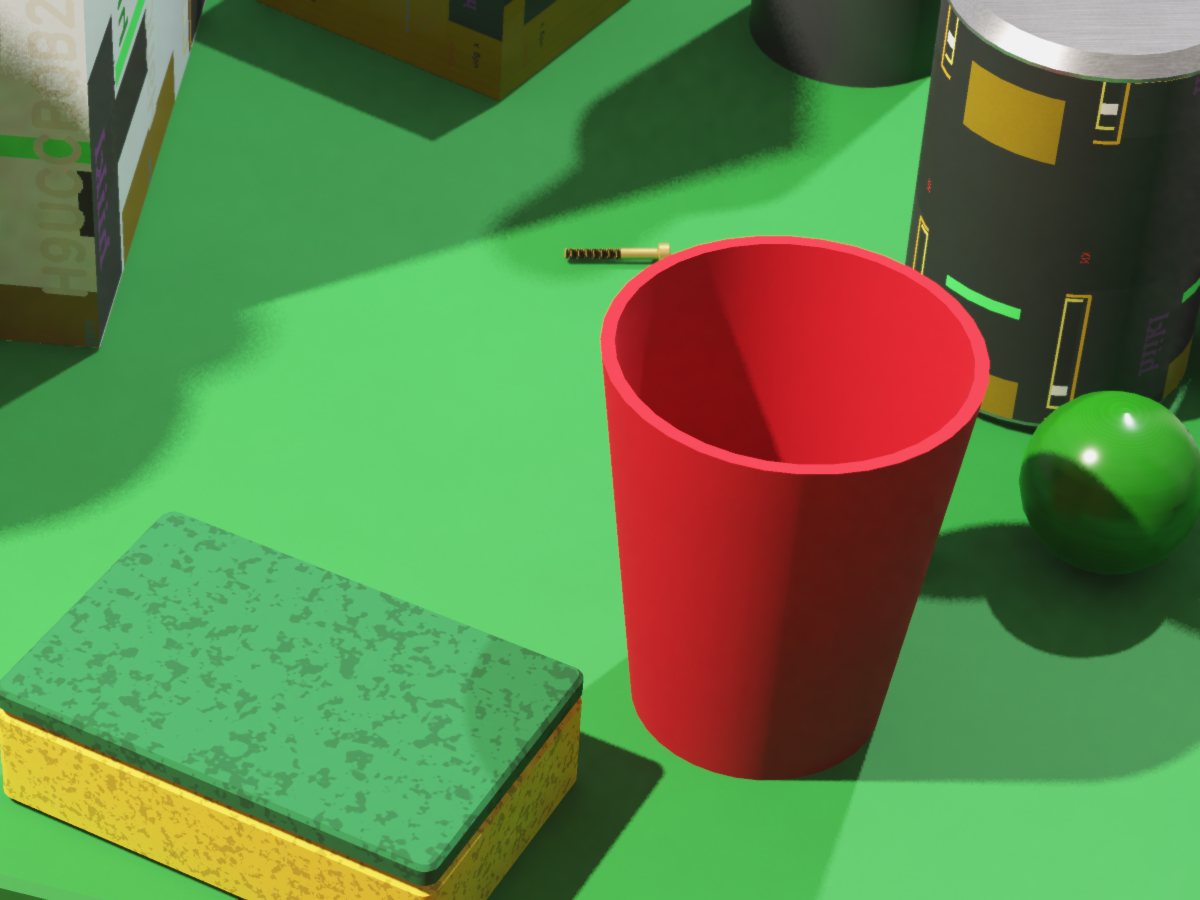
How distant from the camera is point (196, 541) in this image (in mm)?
748

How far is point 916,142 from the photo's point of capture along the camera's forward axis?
0.94 metres

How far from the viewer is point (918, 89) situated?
0.96m

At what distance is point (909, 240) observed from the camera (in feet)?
2.80

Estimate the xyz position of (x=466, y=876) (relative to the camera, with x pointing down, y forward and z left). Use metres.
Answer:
(0.087, 0.696, 0.027)

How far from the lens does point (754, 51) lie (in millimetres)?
975

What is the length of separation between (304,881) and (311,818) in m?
0.02

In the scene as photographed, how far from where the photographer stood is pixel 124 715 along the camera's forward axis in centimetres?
70.5

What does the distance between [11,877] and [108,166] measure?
0.668 feet

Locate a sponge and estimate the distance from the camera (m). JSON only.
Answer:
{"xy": [287, 727], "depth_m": 0.705}

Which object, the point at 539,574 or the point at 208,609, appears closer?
the point at 208,609

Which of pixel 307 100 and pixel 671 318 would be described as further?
pixel 307 100

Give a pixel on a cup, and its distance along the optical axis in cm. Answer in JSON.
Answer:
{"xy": [768, 548], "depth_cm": 69.3}

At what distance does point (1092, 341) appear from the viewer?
2.707ft

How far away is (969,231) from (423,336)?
5.59 inches

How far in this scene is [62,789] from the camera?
2.353 ft

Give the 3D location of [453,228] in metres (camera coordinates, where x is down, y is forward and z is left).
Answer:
(-0.058, 0.900, 0.038)

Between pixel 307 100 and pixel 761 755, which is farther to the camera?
pixel 307 100

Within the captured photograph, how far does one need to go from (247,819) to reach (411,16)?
321mm
